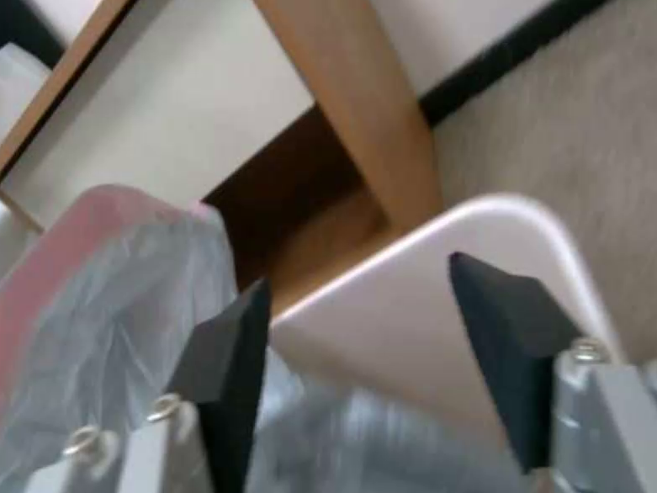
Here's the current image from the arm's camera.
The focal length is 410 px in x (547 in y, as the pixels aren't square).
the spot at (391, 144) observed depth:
54.5 cm
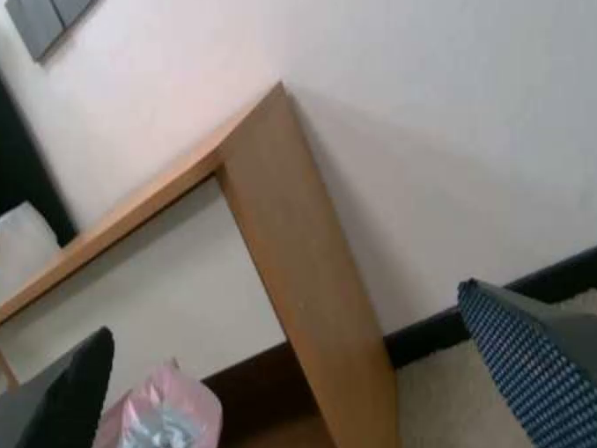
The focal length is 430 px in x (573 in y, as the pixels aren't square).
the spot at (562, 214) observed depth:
68.2 cm
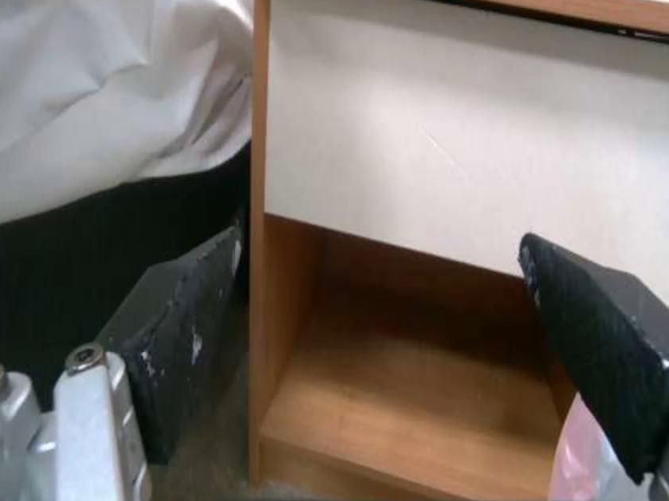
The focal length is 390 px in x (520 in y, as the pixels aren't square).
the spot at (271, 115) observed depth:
31.5 cm
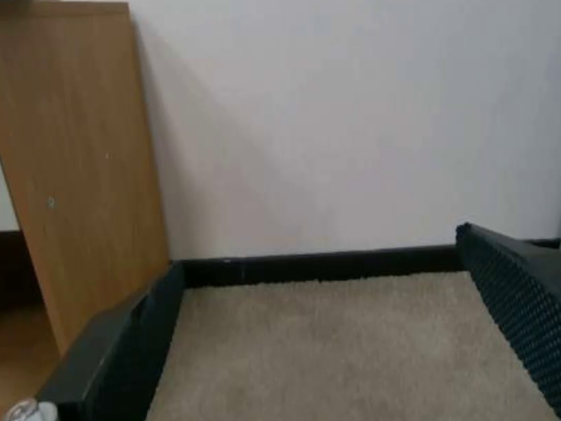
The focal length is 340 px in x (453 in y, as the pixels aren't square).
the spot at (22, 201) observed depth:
36.0 cm
